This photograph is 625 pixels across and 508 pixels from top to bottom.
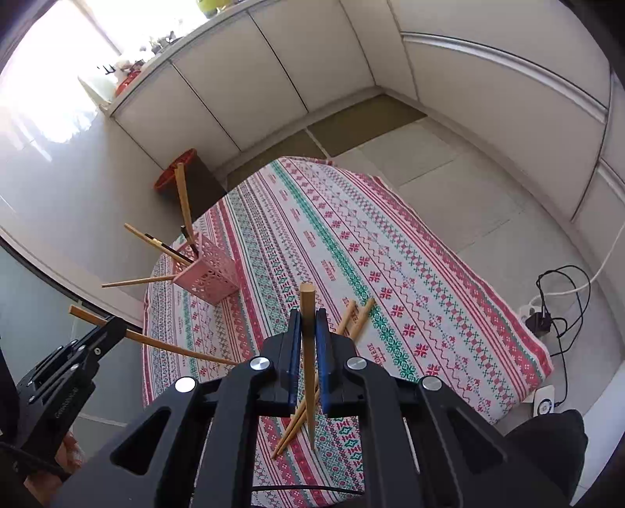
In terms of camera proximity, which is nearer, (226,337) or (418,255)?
(418,255)

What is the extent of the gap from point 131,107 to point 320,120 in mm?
996

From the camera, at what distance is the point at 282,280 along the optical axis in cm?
37.4

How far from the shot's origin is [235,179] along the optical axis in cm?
117.8

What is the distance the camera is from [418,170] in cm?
70.7

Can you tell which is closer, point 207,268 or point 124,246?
point 207,268

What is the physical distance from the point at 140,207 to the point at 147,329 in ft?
1.99

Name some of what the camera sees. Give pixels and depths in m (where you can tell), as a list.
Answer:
- plug strip (525,312)
- pink perforated basket (206,273): 0.353 m

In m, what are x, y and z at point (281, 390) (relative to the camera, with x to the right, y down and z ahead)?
(-0.008, 0.040, 0.065)

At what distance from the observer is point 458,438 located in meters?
0.04

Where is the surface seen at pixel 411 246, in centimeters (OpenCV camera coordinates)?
(14.0, -1.6, 30.6)

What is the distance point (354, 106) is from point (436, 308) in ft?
4.04

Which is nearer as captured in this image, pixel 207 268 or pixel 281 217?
pixel 207 268

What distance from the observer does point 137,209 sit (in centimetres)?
79.4

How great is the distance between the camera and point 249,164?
1.20 meters

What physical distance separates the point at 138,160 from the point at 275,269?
1035mm

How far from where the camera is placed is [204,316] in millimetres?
409

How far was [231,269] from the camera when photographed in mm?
410
